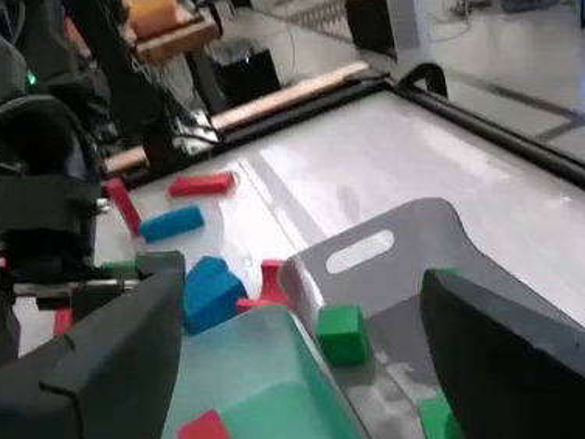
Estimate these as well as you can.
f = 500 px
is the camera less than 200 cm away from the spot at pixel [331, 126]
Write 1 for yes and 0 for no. 1
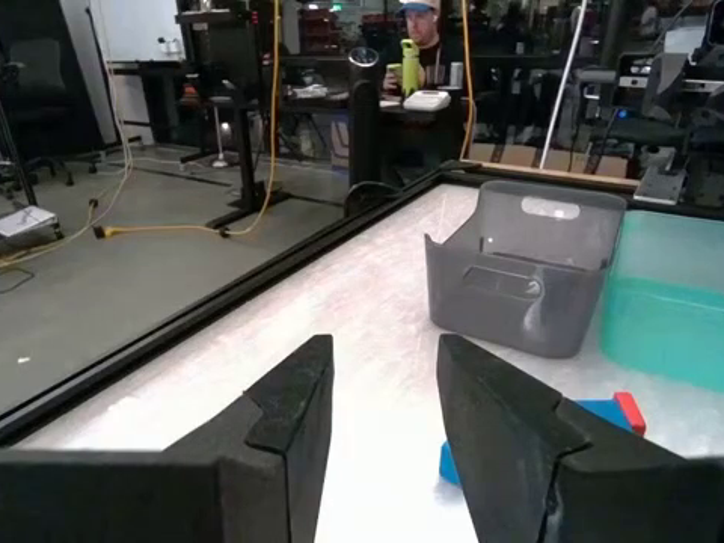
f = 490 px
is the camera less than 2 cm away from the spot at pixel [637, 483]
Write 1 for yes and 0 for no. 0
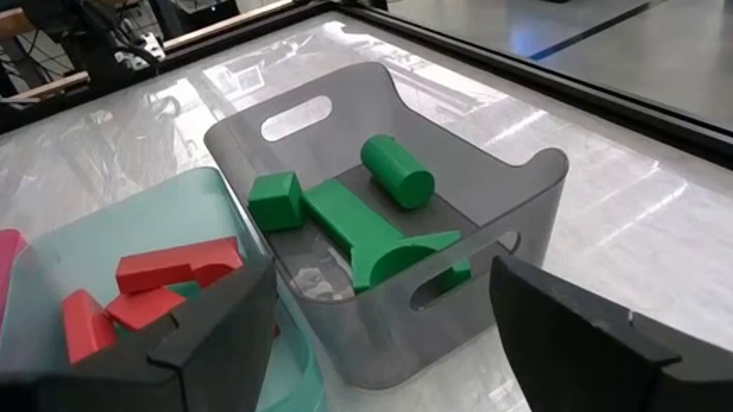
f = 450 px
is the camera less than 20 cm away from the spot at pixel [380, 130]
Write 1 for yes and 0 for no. 0
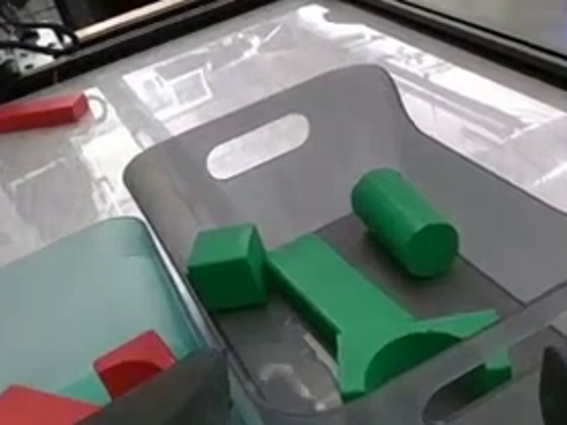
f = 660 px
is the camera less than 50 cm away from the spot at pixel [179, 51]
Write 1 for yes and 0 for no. 0
